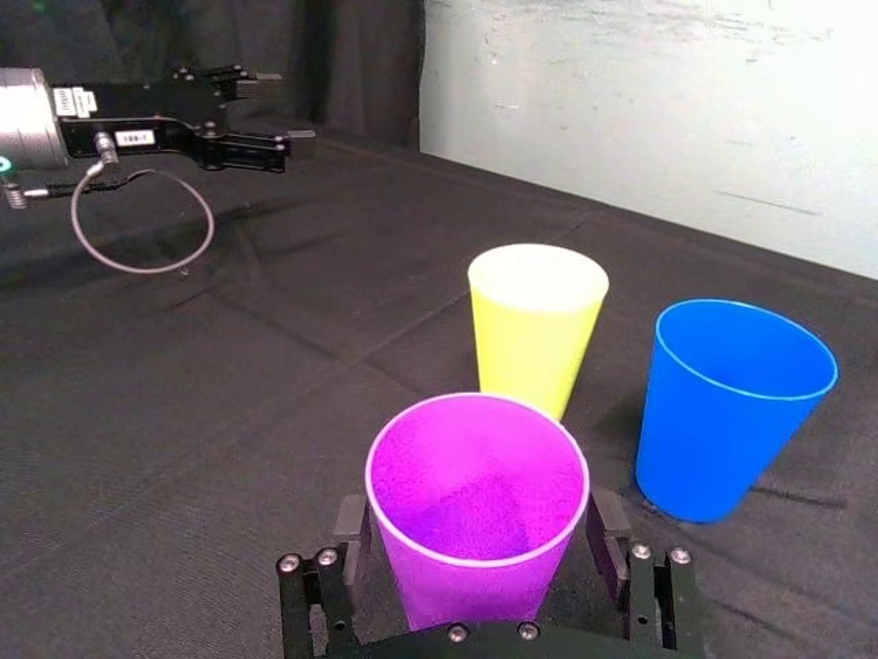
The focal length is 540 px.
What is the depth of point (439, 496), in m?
0.198
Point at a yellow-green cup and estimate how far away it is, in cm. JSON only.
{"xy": [535, 323], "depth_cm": 22.5}
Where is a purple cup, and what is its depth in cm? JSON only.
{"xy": [479, 510], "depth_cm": 20.5}
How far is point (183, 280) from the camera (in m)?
0.408
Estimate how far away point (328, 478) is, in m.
0.254
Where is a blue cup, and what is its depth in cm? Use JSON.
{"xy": [734, 404], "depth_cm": 18.3}
